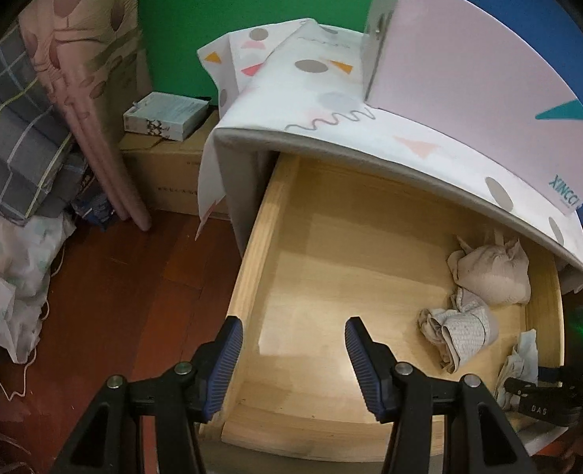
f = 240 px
Taking depth into account, the point at (280, 363) and the point at (491, 187) are 227 millimeters apart.
From the camera's viewpoint, the farther of the point at (469, 119) and the point at (288, 302) is the point at (288, 302).
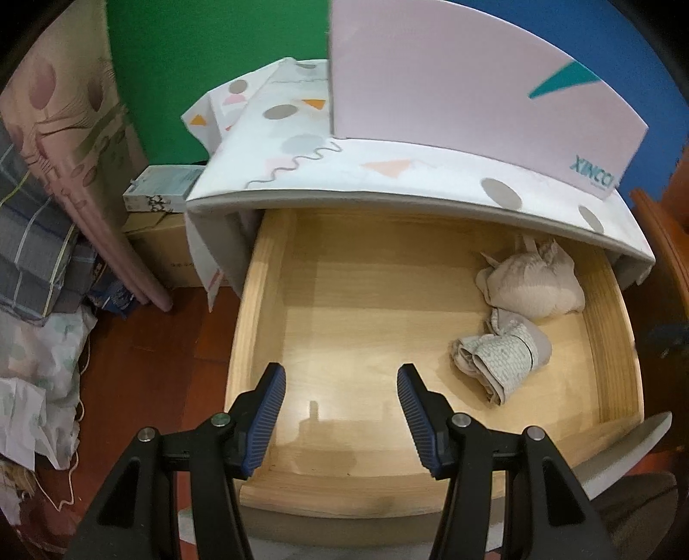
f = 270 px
Taking depth into account, the point at (143, 277) and the point at (324, 429) are 498 millimeters apart.
From the camera's viewpoint, the farther of the point at (507, 132) and the point at (512, 362) is the point at (512, 362).
